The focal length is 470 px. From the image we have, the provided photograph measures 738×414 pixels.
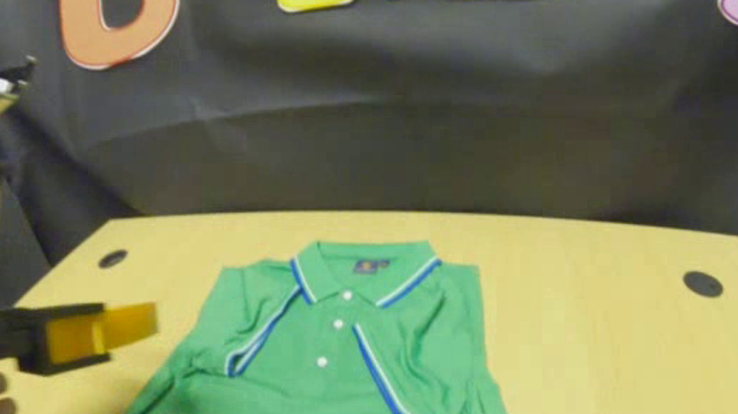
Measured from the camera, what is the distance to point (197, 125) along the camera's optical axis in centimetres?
69.2

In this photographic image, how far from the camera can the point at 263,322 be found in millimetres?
452

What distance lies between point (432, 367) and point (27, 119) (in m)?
0.94

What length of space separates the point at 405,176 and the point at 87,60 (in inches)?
24.14

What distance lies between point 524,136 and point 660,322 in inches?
12.60

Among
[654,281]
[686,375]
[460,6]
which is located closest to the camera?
[686,375]

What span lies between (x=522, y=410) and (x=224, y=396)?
0.858 ft

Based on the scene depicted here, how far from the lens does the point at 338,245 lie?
0.59 meters

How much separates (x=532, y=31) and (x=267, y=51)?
13.95 inches

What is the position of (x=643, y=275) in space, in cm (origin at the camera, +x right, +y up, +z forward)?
(33.2, -7.5, 47.6)

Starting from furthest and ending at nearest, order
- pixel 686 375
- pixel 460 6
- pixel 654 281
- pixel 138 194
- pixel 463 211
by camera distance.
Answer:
1. pixel 138 194
2. pixel 463 211
3. pixel 460 6
4. pixel 654 281
5. pixel 686 375

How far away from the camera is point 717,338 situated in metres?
0.36

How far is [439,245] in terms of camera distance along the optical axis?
58.1 cm

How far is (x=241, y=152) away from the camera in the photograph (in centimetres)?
70.1

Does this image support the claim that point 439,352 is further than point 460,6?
No

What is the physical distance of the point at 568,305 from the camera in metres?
0.44

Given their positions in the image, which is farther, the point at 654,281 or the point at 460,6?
the point at 460,6

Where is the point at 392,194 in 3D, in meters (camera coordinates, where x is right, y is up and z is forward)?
(0.035, 0.021, 0.682)

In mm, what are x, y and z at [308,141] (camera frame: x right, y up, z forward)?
(-88, 114, 670)

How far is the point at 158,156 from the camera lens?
73.0cm

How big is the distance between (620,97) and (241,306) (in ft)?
1.82

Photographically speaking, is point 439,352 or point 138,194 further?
point 138,194

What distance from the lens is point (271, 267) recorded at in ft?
1.86
